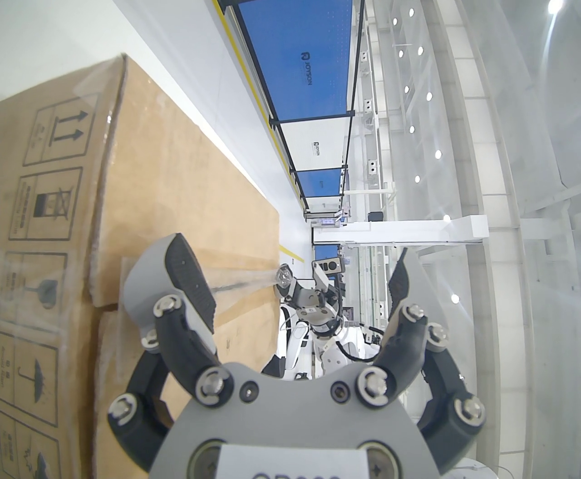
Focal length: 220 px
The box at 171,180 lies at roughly 13 centimetres from the camera.
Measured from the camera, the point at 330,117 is 282 centimetres away.
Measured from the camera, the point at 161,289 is 8 centimetres away.
